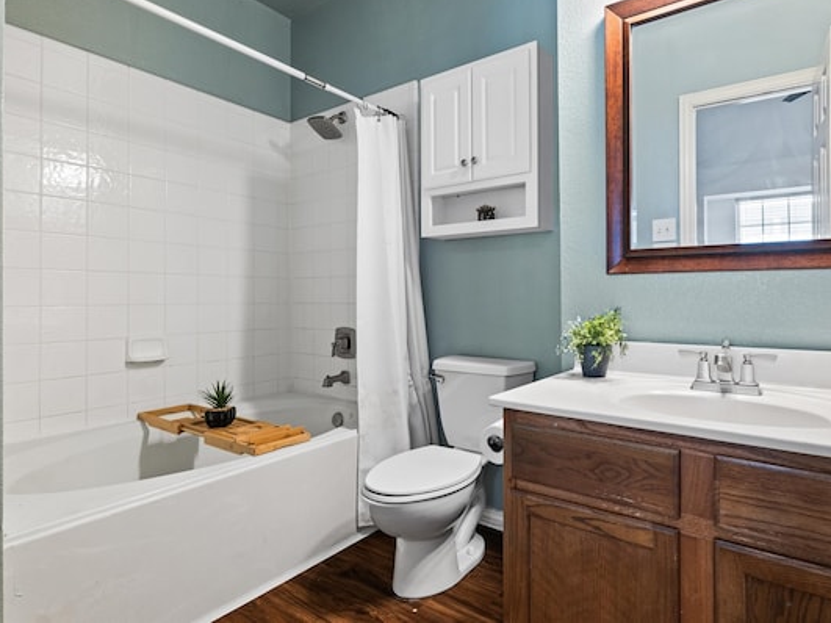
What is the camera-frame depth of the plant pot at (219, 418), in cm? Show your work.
Opposite edges: (204, 419), (235, 416)
True span across the view: about 13.1 cm
Apparent span = sqrt((235 - 204)^2 + (419 - 416)^2) = 31 px
Focal length: about 490 px
Distance = focal length * true span / apparent span = 490 * 13.1 / 31 = 207.1 cm
